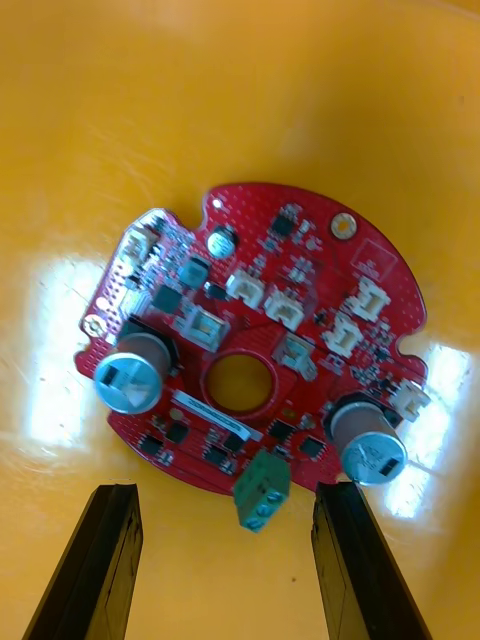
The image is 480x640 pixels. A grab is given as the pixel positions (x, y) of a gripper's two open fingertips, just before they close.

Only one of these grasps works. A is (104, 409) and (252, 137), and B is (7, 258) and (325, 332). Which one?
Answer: A

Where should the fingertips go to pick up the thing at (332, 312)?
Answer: [[111, 436], [239, 142]]

